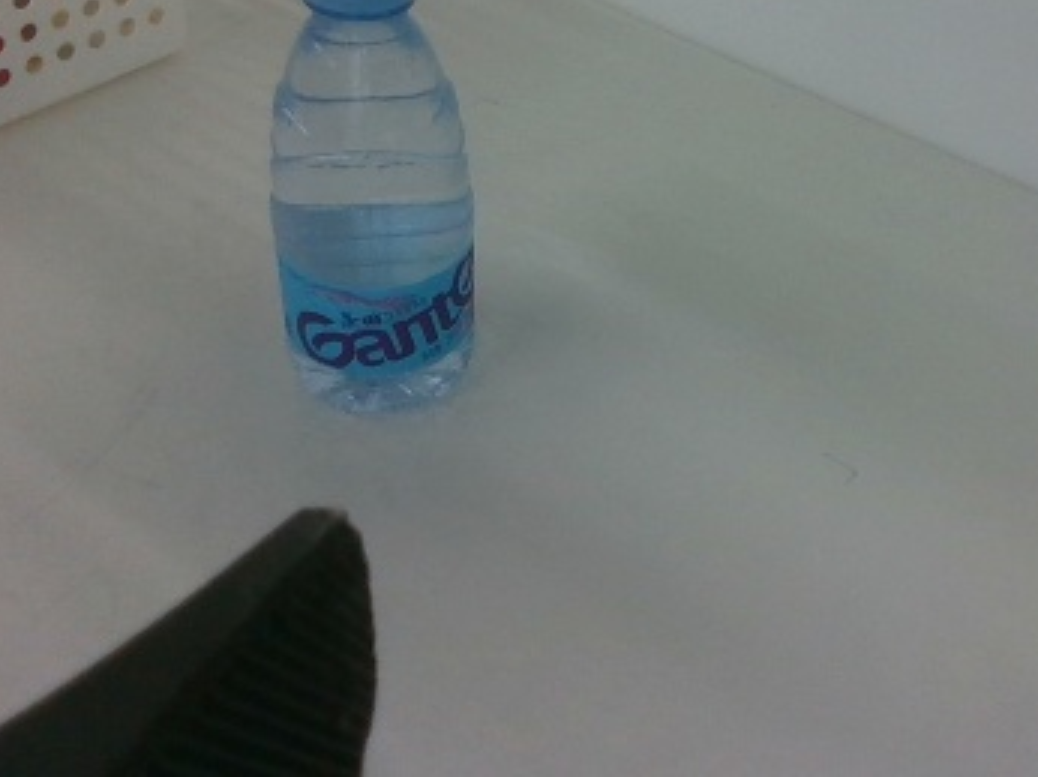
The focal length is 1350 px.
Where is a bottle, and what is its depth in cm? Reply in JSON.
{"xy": [370, 136], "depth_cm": 40.7}
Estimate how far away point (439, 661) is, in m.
0.403
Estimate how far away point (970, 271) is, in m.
0.583
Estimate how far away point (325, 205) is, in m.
0.417
